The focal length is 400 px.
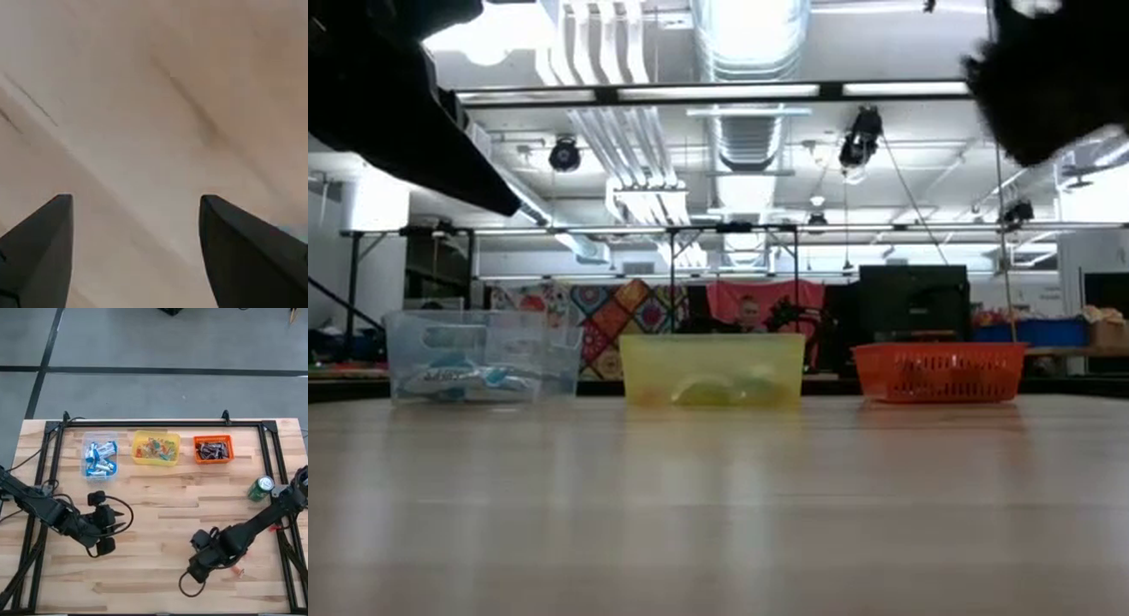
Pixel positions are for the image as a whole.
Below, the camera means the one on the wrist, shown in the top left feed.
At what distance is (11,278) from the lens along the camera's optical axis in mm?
61

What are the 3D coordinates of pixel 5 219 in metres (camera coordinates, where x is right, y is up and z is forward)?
(-0.062, -0.027, 0.163)

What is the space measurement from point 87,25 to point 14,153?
57mm

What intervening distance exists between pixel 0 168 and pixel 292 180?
0.109 m

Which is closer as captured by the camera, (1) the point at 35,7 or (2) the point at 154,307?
(1) the point at 35,7

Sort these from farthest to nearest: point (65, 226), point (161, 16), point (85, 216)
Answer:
point (85, 216) → point (161, 16) → point (65, 226)

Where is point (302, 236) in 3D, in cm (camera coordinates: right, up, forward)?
(5.3, -3.0, 15.3)

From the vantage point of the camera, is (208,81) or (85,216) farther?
(85,216)

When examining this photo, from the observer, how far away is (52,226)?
82 mm

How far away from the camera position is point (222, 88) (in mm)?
138

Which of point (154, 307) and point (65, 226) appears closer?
point (65, 226)

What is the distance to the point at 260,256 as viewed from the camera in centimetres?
7.8

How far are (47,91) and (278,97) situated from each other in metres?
0.080

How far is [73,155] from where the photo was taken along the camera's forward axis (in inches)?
5.95

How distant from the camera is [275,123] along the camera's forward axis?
0.461 ft

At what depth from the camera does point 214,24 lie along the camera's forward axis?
0.132 meters

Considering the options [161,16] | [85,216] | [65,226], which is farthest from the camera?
[85,216]

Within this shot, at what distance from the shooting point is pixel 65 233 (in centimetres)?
8.6

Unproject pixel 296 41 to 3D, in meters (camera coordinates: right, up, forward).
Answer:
(0.044, 0.035, 0.132)

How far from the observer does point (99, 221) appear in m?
0.159

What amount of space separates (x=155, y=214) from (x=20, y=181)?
0.055 m

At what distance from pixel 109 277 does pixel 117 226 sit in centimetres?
2.4

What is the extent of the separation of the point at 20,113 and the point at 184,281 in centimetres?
9.2
